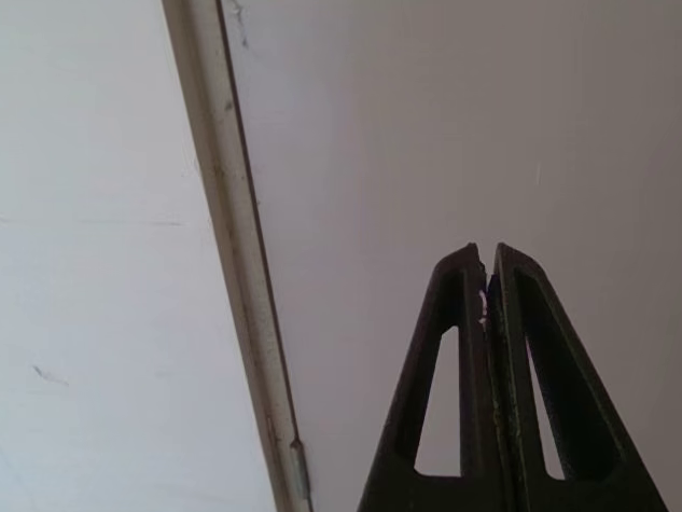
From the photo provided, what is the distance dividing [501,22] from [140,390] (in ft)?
1.857

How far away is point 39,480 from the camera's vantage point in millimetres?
974

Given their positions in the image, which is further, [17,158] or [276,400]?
[276,400]

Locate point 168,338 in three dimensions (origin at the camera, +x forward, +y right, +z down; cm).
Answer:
(78.2, -18.2, 9.1)

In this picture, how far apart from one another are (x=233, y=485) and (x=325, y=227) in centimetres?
40.9

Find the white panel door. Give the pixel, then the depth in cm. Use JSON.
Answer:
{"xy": [541, 95], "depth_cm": 59.0}

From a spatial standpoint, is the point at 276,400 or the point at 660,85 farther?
the point at 276,400

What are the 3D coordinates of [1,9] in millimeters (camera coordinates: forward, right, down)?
(606, -265, -194)

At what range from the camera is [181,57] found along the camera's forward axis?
23.91 inches

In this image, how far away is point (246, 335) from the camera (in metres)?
0.780

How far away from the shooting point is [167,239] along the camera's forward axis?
2.321ft

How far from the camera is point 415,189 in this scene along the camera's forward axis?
2.164 feet

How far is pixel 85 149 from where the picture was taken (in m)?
0.664

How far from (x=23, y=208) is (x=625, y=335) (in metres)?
0.614

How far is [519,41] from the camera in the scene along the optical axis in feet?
1.865

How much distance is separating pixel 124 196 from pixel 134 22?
0.165 meters

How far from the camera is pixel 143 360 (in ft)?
2.652

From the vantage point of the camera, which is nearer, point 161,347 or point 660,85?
point 660,85
